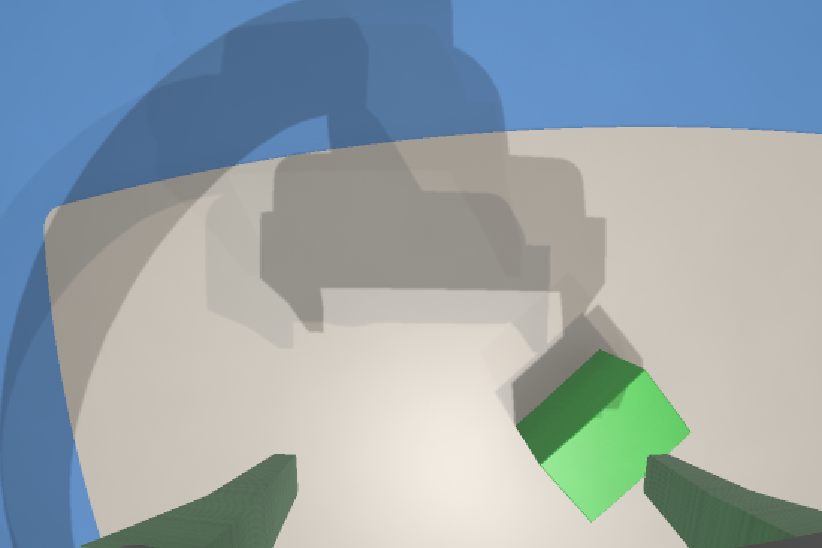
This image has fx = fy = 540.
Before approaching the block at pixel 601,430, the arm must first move 1.9 inches right and 0.0 inches up.
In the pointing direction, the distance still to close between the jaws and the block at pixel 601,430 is 1.5 inches.
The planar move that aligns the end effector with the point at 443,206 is 0.2 inches left and 3.3 inches up.
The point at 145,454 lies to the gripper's left.
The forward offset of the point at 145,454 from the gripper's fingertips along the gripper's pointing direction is 3.5 inches.
